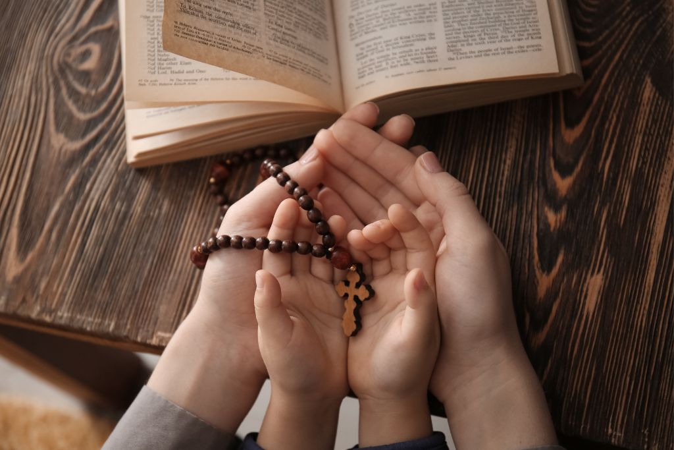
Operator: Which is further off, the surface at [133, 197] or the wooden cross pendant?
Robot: The surface at [133, 197].
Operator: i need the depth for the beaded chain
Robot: ~462 millimeters.
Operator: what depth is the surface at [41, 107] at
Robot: ~560 millimeters.
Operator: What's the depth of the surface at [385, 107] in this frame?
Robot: ~495 millimeters.
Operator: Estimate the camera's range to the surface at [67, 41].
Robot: ~572 millimeters.
